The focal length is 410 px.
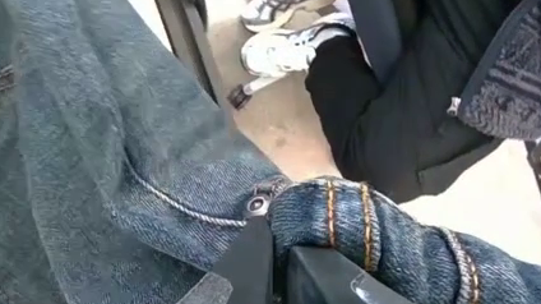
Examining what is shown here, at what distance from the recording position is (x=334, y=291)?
67 millimetres

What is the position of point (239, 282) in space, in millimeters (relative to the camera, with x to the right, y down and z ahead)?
(-5, 22, 69)

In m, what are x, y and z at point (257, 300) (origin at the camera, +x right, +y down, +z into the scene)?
(-0.002, 0.023, 0.063)

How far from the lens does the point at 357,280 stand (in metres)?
0.071

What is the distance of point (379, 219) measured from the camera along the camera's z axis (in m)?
0.096

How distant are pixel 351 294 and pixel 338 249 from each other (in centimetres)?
2.4

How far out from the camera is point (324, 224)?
0.092 m

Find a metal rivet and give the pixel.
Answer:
(260,202)

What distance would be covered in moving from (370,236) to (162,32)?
0.569 feet

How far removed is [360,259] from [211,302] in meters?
0.040

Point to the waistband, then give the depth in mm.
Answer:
(328, 222), 92 mm

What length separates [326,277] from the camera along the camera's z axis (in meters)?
0.072

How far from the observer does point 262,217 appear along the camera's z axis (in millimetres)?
107

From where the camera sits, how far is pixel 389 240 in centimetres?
9.4

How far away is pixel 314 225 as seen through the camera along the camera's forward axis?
0.302ft
